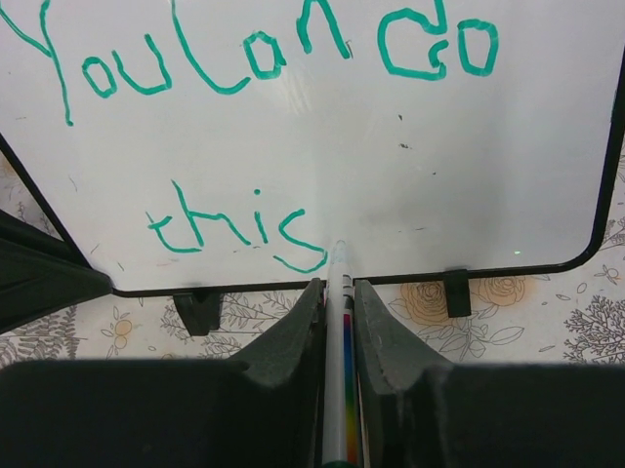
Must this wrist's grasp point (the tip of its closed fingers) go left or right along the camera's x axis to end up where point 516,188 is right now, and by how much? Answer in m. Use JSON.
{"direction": "right", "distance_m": 0.084}

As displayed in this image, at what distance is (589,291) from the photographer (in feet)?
0.759

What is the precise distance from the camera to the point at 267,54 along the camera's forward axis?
176mm

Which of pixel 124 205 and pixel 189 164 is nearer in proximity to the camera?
pixel 189 164

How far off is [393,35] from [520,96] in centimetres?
5.7

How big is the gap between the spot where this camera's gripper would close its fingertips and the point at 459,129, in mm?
89

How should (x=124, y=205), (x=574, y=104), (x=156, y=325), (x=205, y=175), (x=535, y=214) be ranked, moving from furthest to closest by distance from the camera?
(x=156, y=325), (x=124, y=205), (x=205, y=175), (x=535, y=214), (x=574, y=104)

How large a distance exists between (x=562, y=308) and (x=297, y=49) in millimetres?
201

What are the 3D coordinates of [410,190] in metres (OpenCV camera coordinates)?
(0.047, -0.021, 0.201)

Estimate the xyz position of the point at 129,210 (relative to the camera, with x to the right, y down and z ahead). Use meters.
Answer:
(-0.100, -0.013, 0.240)

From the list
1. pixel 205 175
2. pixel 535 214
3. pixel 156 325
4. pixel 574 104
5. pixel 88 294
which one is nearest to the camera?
pixel 574 104

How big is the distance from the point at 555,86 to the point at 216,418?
0.178 meters

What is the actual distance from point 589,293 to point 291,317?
0.208 meters

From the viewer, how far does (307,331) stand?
0.316 feet

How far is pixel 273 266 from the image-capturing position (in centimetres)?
24.6

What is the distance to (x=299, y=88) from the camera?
182 mm

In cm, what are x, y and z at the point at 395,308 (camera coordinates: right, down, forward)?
(5.2, 4.6, 25.7)

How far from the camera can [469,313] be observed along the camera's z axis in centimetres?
22.7

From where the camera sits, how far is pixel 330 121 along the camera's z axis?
0.617 ft

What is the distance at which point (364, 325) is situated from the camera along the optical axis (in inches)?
3.96

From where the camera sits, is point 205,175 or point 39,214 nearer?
point 205,175

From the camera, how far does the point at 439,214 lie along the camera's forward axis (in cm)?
20.5

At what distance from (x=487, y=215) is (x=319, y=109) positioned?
9.5cm

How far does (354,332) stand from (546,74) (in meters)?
0.128

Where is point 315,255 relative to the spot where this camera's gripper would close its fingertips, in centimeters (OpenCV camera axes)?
(-0.8, -0.8, 8.7)

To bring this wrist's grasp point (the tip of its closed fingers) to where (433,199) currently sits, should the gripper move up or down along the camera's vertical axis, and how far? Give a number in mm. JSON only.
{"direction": "up", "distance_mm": 37}

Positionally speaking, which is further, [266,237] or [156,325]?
[156,325]
